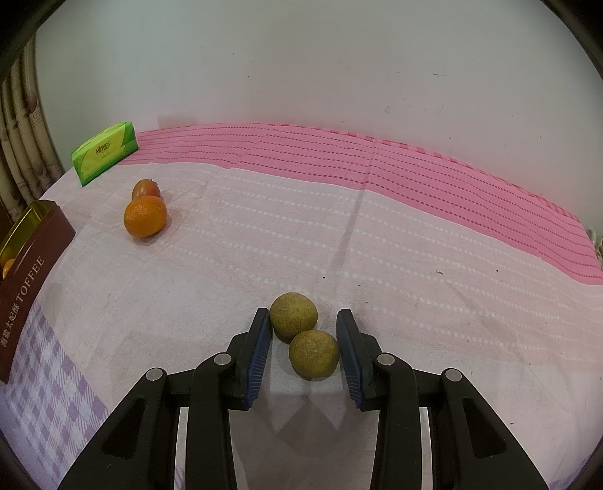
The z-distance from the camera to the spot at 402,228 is 0.175m.
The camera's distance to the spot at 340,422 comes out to 0.091m.
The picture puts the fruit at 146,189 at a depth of 0.177m.
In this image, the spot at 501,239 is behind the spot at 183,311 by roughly 0.045m.
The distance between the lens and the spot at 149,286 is 0.139m.
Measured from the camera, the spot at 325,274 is 0.147m away.
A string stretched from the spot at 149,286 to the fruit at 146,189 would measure 0.100m.
